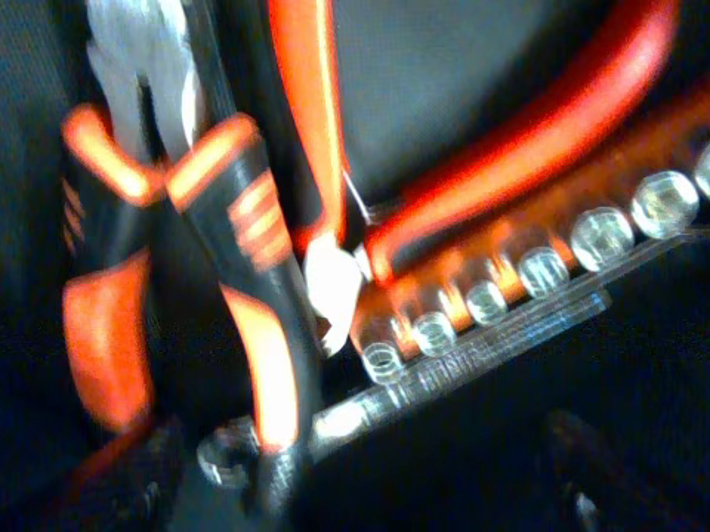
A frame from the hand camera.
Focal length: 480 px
> From where the camera sits, does the point at x=259, y=160 lie nearer than the point at x=706, y=240? (yes/no)
Yes
> Quick check: how far is the point at x=363, y=130 from the point at x=706, y=240 in centimetres?
Approximately 7.9 centimetres.
> How distant is the point at x=259, y=160 from the point at x=124, y=126 in centimetres?
Approximately 2.3 centimetres.
> What's the z-distance of the point at x=124, y=126 from the camera in centimetres?
I'd estimate 8.2 centimetres.
